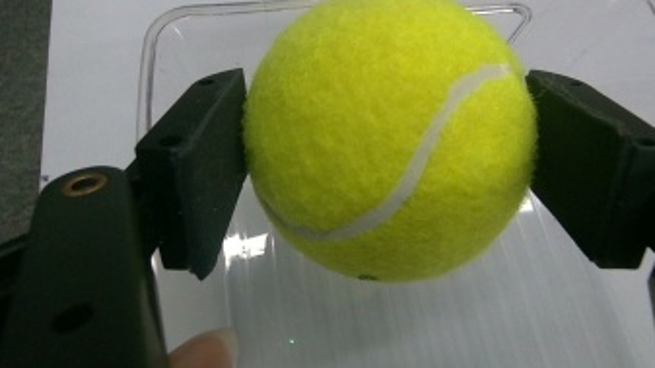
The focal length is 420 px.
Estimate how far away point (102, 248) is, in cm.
6.0
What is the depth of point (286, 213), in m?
0.094
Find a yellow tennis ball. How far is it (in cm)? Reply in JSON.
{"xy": [389, 133], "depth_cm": 8.1}
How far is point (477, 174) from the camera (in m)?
0.083
